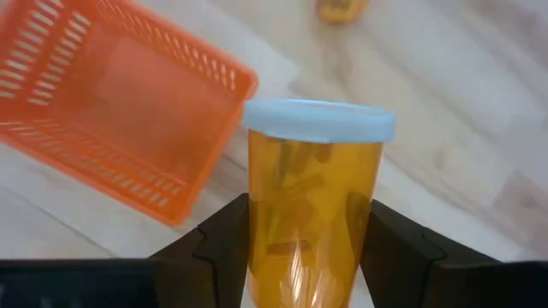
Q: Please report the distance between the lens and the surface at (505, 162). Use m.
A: 0.252 m
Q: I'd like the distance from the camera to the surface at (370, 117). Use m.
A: 0.068 m
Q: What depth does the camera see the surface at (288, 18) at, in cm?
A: 23.2 cm
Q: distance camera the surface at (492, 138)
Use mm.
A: 250 mm
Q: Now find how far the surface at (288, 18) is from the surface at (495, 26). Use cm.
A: 18.4 cm
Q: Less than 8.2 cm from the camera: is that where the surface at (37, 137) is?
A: no
